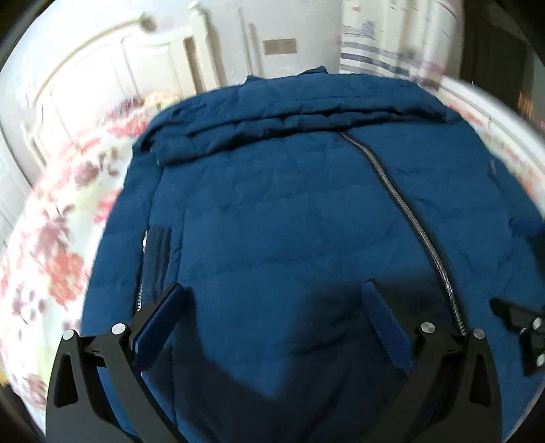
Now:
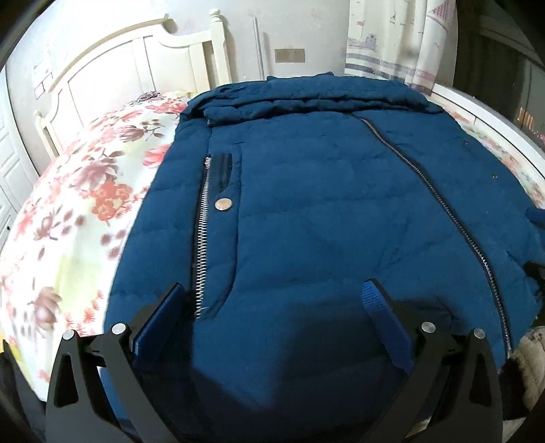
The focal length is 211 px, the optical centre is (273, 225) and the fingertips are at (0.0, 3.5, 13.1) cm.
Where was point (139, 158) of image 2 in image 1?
[91, 213]
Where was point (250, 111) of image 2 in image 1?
[207, 143]
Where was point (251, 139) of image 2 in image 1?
[198, 202]
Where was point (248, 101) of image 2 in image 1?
[206, 126]
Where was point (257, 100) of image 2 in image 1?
[217, 124]
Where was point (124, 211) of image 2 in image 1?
[77, 292]
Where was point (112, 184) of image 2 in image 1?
[64, 254]
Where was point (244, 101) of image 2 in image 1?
[201, 127]
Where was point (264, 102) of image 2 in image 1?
[226, 127]
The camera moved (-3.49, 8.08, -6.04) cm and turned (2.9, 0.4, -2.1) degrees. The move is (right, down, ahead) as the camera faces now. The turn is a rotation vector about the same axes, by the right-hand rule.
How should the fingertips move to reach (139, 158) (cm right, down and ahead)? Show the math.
In image 1: (91, 213)
Lens distortion: too large to triangulate
Depth by eye: about 25.2 cm
Right of the camera: about -19.6 cm
Down from the camera: about -9.8 cm
Offset = (right, down, depth) - fingertips = (-19.6, -9.8, 25.2) - (0.0, 3.5, 13.1) = (-19.6, -13.3, 12.1) cm
Between the fingers? no
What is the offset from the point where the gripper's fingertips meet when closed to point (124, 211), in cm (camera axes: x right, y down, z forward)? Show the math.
In image 1: (77, 292)
Lens distortion: too large to triangulate
Depth by eye: about 18.7 cm
Right of the camera: about -16.2 cm
Down from the camera: about -1.5 cm
Offset = (right, down, depth) - fingertips = (-16.2, -1.5, 18.7) - (0.0, 3.5, 13.1) = (-16.2, -5.0, 5.6) cm
Between the fingers? no
